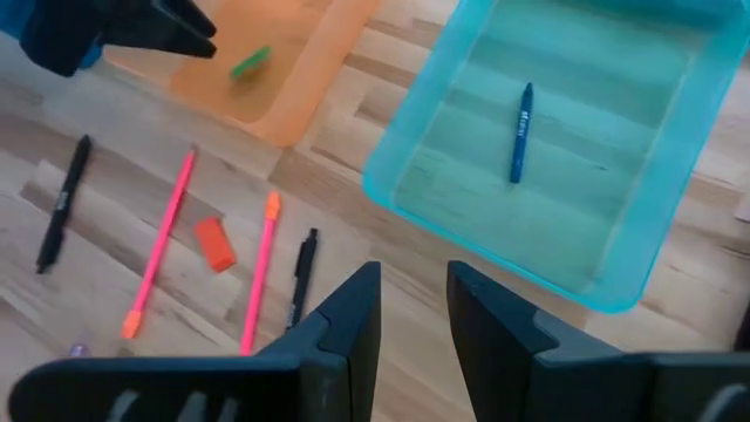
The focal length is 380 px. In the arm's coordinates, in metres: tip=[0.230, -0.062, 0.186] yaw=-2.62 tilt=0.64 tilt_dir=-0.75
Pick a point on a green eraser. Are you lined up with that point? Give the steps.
Green eraser: at (261, 54)
Spot straight below the gripper: (452, 297)
Gap right in the picture ≈ -0.180 m
Gap up in the picture ≈ 0.242 m
Picture right, in the arm's axes = (cos(yaw), sin(yaw)) = (cos(-2.62), sin(-2.62)) = (-0.867, -0.498)
Picture up, in the arm's axes = (-sin(yaw), cos(yaw)) = (0.498, -0.867)
Move = gap right × picture right + gap up × picture up = -0.180 × (-0.867, -0.498) + 0.242 × (0.498, -0.867) = (0.277, -0.120) m
Goal = tip + move = (0.230, -0.062) + (0.277, -0.120) = (0.507, -0.182) m
Distance to move = √(0.277² + (-0.120)²) = 0.302 m
Lined up (within 0.02 m)? 0.302 ≥ 0.02, so no
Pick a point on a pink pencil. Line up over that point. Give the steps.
Pink pencil: at (131, 324)
Spot straight below the gripper: (452, 297)
Gap right in the picture ≈ -0.284 m
Gap up in the picture ≈ -0.022 m
Picture right, in the arm's axes = (cos(yaw), sin(yaw)) = (cos(-2.62), sin(-2.62)) = (-0.867, -0.498)
Picture up, in the arm's axes = (-sin(yaw), cos(yaw)) = (0.498, -0.867)
Move = gap right × picture right + gap up × picture up = -0.284 × (-0.867, -0.498) + (-0.022) × (0.498, -0.867) = (0.235, 0.161) m
Goal = tip + move = (0.230, -0.062) + (0.235, 0.161) = (0.465, 0.099) m
Distance to move = √(0.235² + 0.161²) = 0.285 m
Lined up before the move (within 0.02 m)? 0.285 ≥ 0.02, so no
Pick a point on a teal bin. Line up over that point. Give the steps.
Teal bin: at (628, 62)
Spot straight below the gripper: (452, 297)
Gap right in the picture ≈ 0.155 m
Gap up in the picture ≈ 0.192 m
Picture right, in the arm's axes = (cos(yaw), sin(yaw)) = (cos(-2.62), sin(-2.62)) = (-0.867, -0.498)
Picture up, in the arm's axes = (-sin(yaw), cos(yaw)) = (0.498, -0.867)
Move = gap right × picture right + gap up × picture up = 0.155 × (-0.867, -0.498) + 0.192 × (0.498, -0.867) = (-0.039, -0.244) m
Goal = tip + move = (0.230, -0.062) + (-0.039, -0.244) = (0.191, -0.306) m
Distance to move = √((-0.039)² + (-0.244)²) = 0.247 m
Lined up before the move (within 0.02 m)? 0.247 ≥ 0.02, so no
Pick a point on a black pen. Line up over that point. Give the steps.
Black pen: at (61, 212)
Spot straight below the gripper: (452, 297)
Gap right in the picture ≈ -0.383 m
Gap up in the picture ≈ 0.084 m
Picture right, in the arm's axes = (cos(yaw), sin(yaw)) = (cos(-2.62), sin(-2.62)) = (-0.867, -0.498)
Picture up, in the arm's axes = (-sin(yaw), cos(yaw)) = (0.498, -0.867)
Move = gap right × picture right + gap up × picture up = -0.383 × (-0.867, -0.498) + 0.084 × (0.498, -0.867) = (0.374, 0.118) m
Goal = tip + move = (0.230, -0.062) + (0.374, 0.118) = (0.604, 0.056) m
Distance to move = √(0.374² + 0.118²) = 0.392 m
Lined up before the move (within 0.02 m)? 0.392 ≥ 0.02, so no
